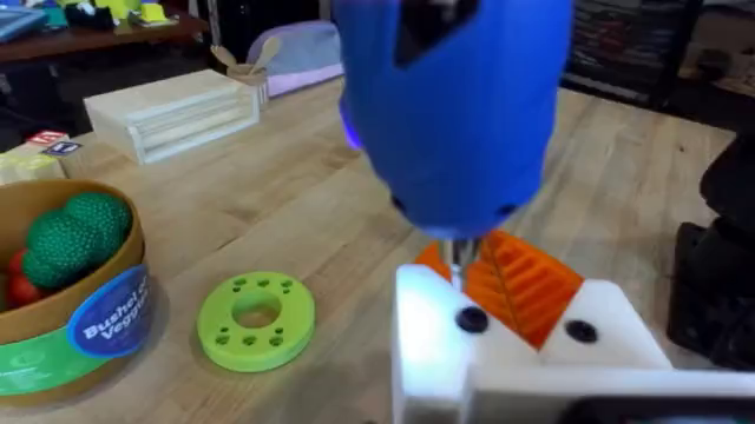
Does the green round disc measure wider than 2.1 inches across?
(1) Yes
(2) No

1

